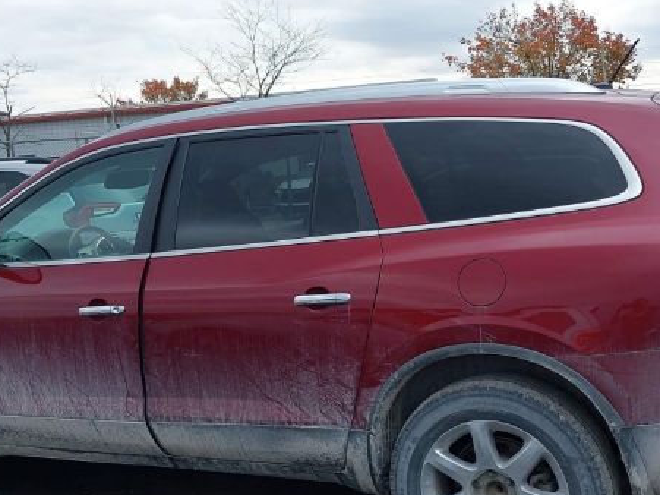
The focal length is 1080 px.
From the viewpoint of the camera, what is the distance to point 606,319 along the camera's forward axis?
12.4ft

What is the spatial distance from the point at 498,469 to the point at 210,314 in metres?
1.34

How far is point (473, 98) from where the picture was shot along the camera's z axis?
4.35m

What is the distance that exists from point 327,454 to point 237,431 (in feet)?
1.32

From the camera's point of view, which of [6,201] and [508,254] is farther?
[6,201]

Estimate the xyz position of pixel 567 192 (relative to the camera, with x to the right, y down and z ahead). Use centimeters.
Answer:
(88, -20, 404)

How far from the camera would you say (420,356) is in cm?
406

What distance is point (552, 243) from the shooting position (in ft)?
12.9

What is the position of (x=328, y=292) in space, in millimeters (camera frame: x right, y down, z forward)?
(-6, 175, 4227)

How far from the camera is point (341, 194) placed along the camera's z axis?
4384mm

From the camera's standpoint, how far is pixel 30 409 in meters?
4.94

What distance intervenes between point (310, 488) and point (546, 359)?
6.51ft

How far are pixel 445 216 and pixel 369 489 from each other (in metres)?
1.15

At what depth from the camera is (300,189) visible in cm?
448

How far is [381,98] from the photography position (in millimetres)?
4545

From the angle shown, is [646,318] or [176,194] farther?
[176,194]

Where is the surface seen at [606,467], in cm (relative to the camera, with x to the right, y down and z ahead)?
(99, 79, 386)

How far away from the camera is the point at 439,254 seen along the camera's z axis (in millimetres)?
4088

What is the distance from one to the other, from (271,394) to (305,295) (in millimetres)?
448

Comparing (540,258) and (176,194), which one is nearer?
(540,258)

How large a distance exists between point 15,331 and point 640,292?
2774 mm
